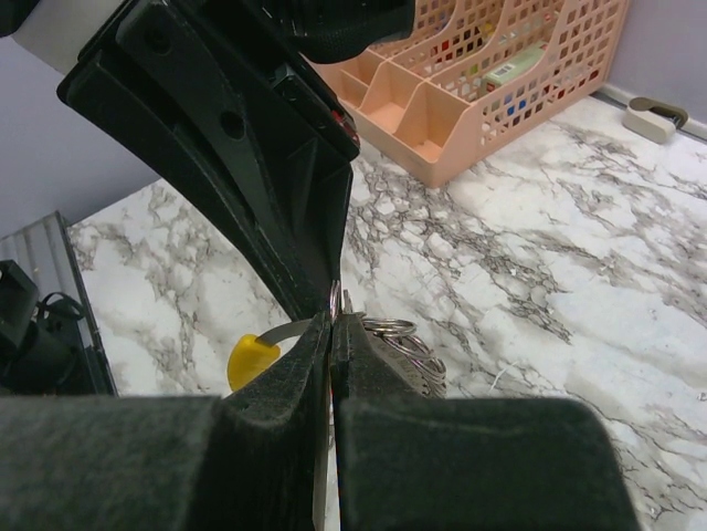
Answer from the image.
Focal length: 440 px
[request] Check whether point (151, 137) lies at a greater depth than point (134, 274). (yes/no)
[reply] no
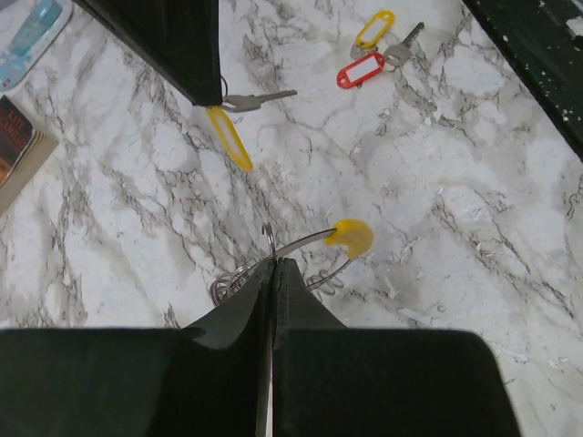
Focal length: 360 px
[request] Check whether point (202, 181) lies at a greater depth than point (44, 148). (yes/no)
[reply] no
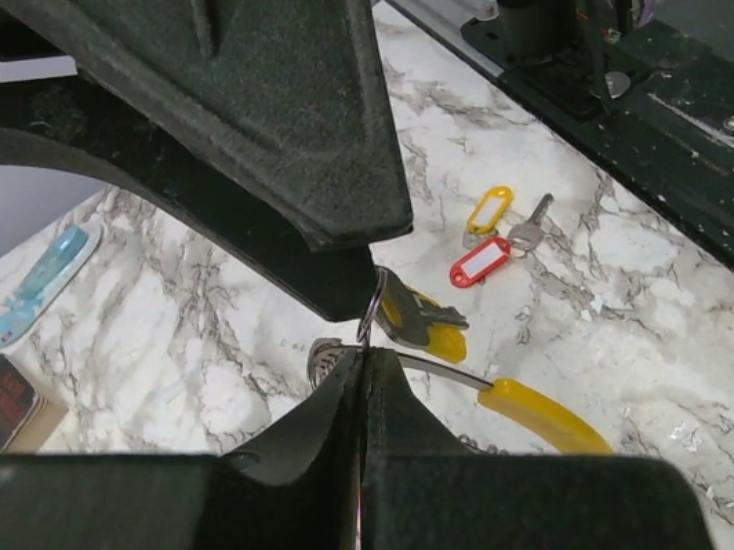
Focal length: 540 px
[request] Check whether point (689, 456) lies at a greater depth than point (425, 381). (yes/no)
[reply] no
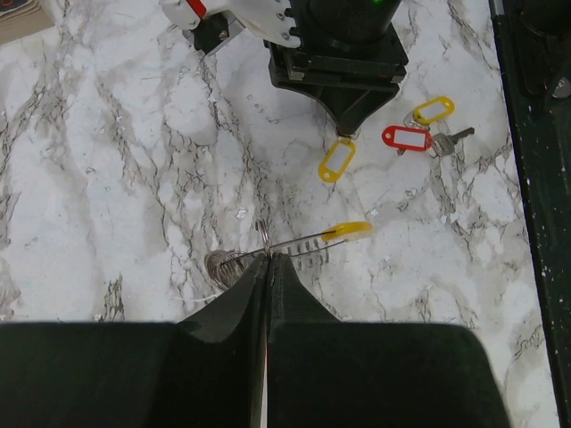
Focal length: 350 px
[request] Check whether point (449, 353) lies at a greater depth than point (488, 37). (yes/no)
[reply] no
